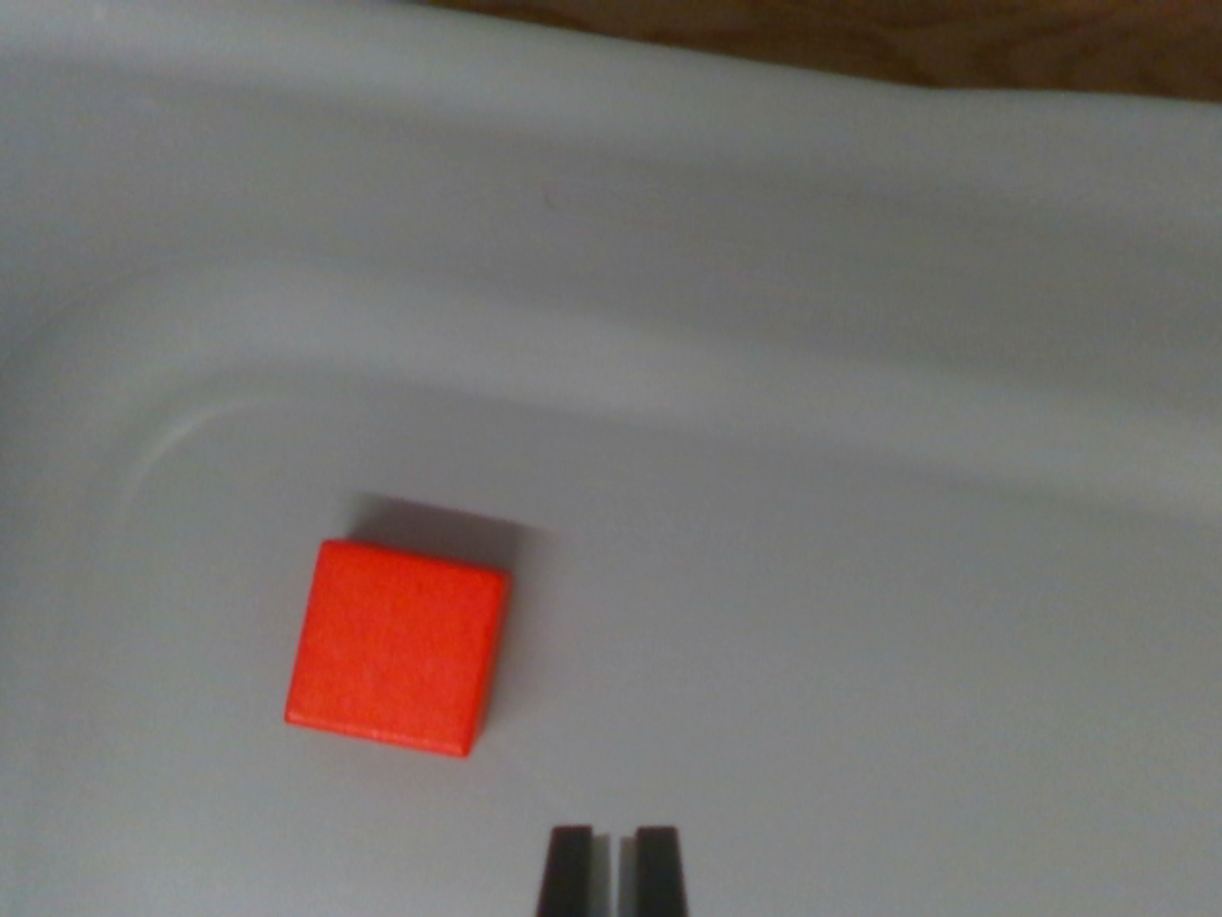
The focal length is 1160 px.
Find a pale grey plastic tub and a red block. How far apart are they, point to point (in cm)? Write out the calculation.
Pale grey plastic tub: pixel (821, 377), depth ~ 29.2 cm
Red block: pixel (401, 631), depth ~ 27.4 cm
Gap across the image ~ 11.9 cm
Depth gap = 29.2 - 27.4 = 1.8 cm
Distance = sqrt(gap across the image**2 + depth gap**2) = sqrt(11.9**2 + 1.8**2) = 12.0 cm
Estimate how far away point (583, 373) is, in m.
0.29
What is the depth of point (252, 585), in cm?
29.6
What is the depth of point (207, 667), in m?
0.30
